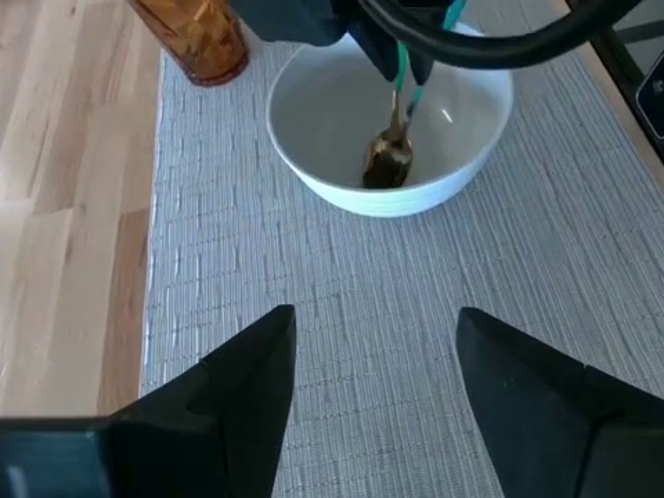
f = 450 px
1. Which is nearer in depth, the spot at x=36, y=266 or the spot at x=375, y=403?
The spot at x=375, y=403, it seems.
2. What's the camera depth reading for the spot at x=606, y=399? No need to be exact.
6 centimeters, roughly.
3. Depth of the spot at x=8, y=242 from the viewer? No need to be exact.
Depth: 38 centimeters.
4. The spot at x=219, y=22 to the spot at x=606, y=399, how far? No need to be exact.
Around 39 centimeters.
